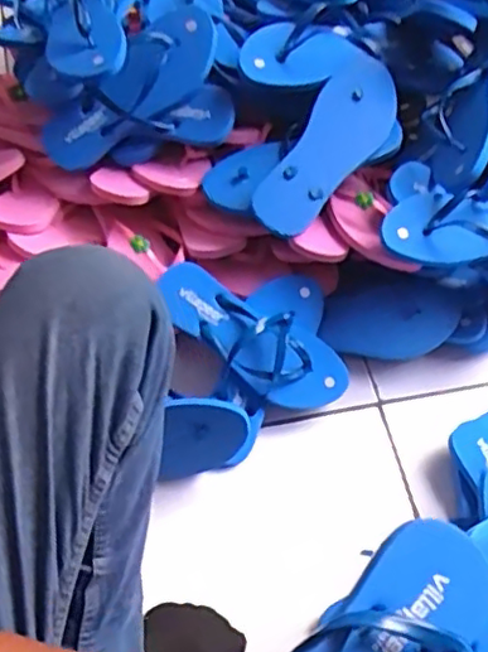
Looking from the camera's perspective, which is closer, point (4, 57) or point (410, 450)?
point (410, 450)

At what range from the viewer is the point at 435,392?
89.1 cm

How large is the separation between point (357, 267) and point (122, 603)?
0.491 m

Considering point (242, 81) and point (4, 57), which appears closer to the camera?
point (242, 81)

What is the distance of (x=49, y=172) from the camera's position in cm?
91.8

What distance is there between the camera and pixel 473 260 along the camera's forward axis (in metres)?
0.813

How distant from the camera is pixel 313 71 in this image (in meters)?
0.883

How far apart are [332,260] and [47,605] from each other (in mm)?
522

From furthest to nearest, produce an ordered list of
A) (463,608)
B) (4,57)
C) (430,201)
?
(4,57)
(430,201)
(463,608)

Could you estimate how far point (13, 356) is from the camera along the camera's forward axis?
46.5 cm

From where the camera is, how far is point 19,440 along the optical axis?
1.492 ft

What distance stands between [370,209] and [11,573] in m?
0.582

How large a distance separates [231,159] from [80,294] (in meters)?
0.475

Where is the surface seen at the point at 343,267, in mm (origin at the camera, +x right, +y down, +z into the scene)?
(121, -69, 891)

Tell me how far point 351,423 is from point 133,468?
0.403 meters

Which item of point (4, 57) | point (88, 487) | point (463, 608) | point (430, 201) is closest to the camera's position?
point (463, 608)

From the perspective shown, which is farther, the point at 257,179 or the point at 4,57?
the point at 4,57

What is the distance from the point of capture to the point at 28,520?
45.7cm

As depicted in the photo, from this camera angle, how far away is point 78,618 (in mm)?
550

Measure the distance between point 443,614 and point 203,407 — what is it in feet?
1.354

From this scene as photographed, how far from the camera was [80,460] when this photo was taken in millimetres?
467

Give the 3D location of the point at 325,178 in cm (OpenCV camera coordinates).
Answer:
(9.4, -16.5, 84.9)

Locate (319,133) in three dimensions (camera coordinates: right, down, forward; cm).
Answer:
(8.8, -21.8, 86.1)
